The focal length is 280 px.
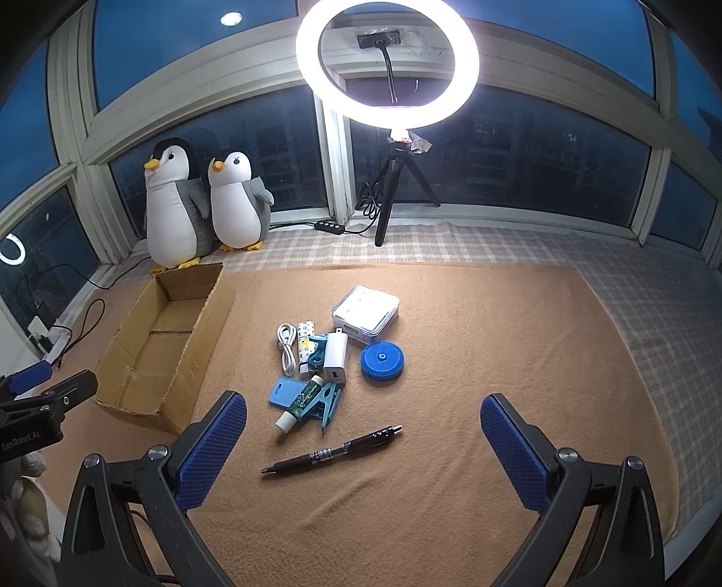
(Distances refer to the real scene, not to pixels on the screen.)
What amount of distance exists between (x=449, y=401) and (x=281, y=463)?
185 millimetres

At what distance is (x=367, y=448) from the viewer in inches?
9.78

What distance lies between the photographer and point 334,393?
28.3 centimetres

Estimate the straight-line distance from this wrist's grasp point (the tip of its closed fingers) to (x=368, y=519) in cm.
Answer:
16.3

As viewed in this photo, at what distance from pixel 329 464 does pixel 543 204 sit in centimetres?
70.4

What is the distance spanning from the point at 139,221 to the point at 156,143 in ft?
0.910

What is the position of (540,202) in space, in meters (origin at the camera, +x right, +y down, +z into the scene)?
(0.439, -0.271, 0.544)

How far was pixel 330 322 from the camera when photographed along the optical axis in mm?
376

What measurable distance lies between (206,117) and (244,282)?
1.324ft

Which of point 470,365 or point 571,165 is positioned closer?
point 470,365

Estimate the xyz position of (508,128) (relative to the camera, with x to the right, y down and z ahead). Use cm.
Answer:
(31.1, -39.3, 43.4)

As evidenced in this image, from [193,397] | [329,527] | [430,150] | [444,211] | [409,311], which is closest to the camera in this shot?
[329,527]

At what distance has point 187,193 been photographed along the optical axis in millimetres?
460

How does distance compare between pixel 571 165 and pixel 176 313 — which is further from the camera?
pixel 571 165

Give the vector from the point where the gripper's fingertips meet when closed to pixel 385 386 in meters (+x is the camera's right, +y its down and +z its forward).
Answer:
(0.025, 0.045, 0.171)

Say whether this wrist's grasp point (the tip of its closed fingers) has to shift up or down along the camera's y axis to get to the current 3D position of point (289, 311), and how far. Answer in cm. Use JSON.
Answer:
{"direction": "up", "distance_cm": 3.8}

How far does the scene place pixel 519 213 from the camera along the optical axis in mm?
555

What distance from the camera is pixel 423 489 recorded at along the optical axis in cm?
21.6

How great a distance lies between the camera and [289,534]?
0.617 feet

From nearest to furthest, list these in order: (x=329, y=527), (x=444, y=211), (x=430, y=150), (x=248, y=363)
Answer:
(x=329, y=527), (x=248, y=363), (x=430, y=150), (x=444, y=211)

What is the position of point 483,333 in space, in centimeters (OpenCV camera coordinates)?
(15.9, 2.7, 34.0)

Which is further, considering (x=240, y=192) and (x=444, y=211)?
(x=444, y=211)

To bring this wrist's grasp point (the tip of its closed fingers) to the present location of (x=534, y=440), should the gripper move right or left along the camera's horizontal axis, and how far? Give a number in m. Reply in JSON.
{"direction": "right", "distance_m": 0.054}

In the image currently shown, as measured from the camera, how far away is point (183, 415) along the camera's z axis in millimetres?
257

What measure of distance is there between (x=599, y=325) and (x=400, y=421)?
0.353 metres

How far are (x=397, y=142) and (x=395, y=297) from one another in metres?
0.275

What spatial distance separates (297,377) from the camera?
0.315m
